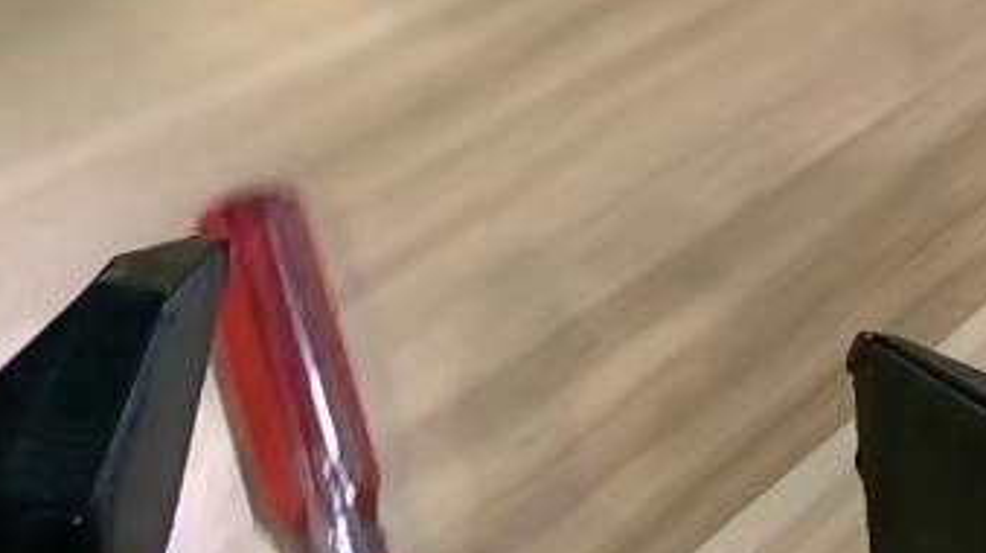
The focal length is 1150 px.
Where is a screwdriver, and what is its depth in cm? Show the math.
Pixel: (283, 365)
Opposite edges: (249, 480), (372, 445)
Size in pixels = sqrt((372 - 249)^2 + (480 - 445)^2) = 128 px
True size ≈ 2.5 cm
Distance from the camera = focal length * true size / size in pixels = 1150 * 2.5 / 128 = 22.5 cm
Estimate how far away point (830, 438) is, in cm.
26.5
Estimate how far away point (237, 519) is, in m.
0.22
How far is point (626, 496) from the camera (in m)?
0.25
